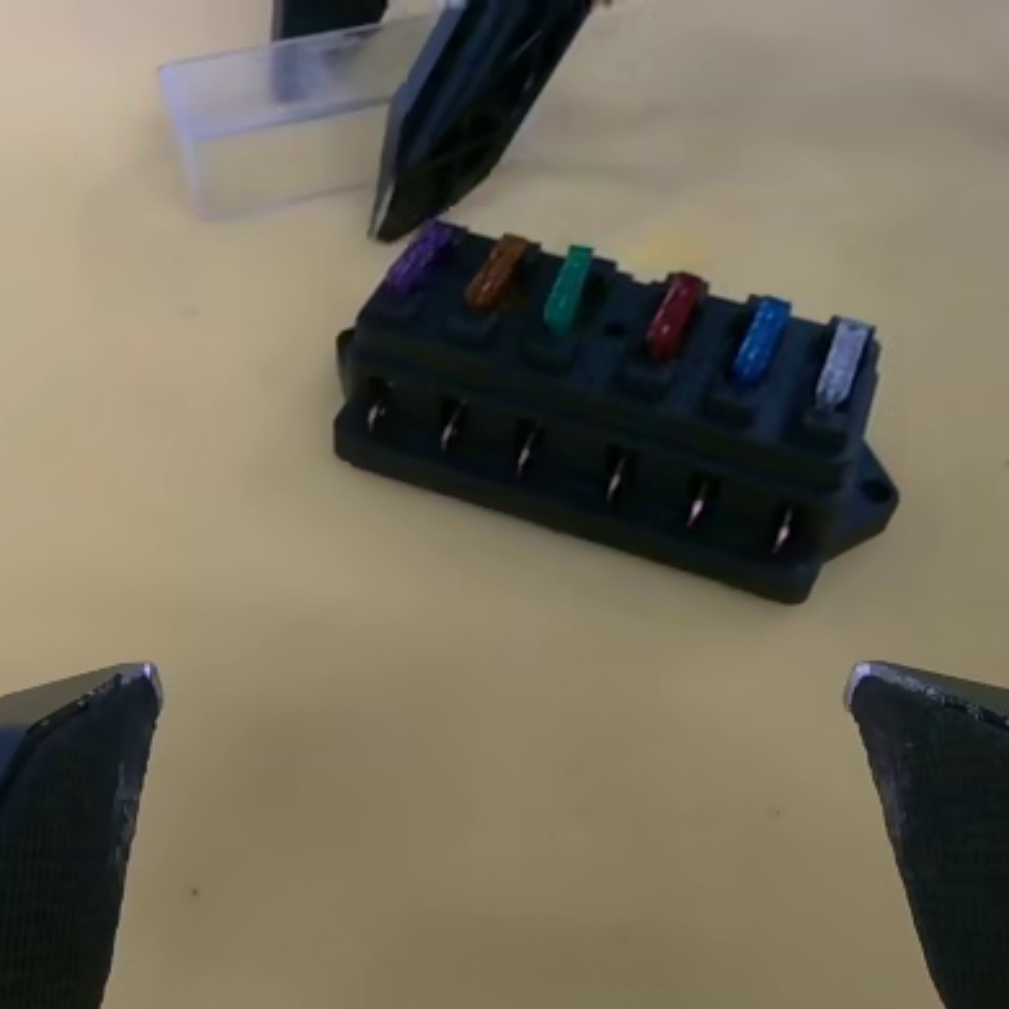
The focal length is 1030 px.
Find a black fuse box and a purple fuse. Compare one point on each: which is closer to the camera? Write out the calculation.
Black fuse box: pixel (736, 483), depth ≈ 16.9 cm
Purple fuse: pixel (434, 243), depth ≈ 19.0 cm
Depths: 16.9 < 19.0
Answer: black fuse box
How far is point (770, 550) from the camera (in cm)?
17.2
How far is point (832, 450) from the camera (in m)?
0.163
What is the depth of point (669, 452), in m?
0.171
